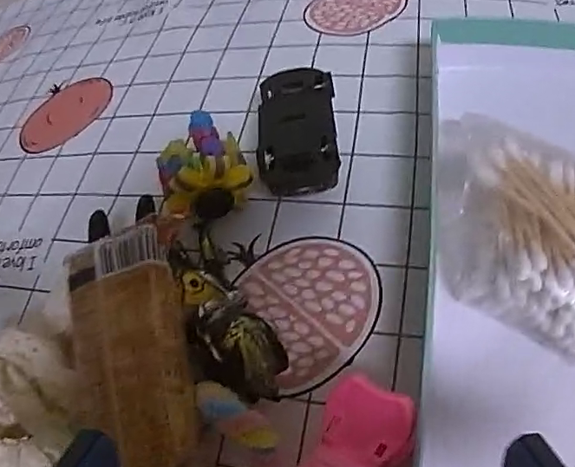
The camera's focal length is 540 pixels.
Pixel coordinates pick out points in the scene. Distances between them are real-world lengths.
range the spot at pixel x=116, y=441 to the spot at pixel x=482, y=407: 118 millimetres
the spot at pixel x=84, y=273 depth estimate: 164 millimetres
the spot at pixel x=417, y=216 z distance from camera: 218 millimetres
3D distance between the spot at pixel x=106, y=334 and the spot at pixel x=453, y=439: 117 millimetres
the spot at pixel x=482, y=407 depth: 164 millimetres
